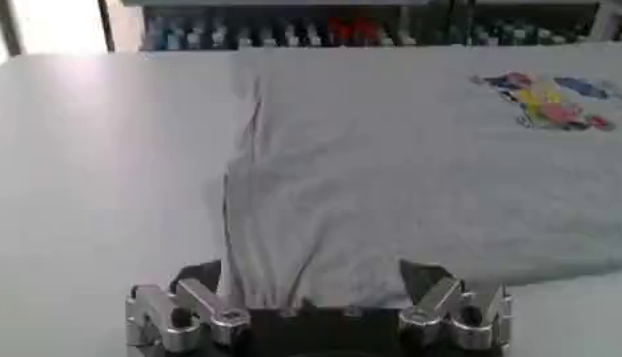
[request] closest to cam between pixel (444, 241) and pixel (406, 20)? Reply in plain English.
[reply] Of the two, pixel (444, 241) and pixel (406, 20), the one nearest the camera is pixel (444, 241).
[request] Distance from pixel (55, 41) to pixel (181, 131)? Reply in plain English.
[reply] The estimated distance from pixel (55, 41) to pixel (181, 131) is 186.5 cm.
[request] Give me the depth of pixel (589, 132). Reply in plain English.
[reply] Pixel (589, 132) lies at roughly 39.6 cm from the camera.
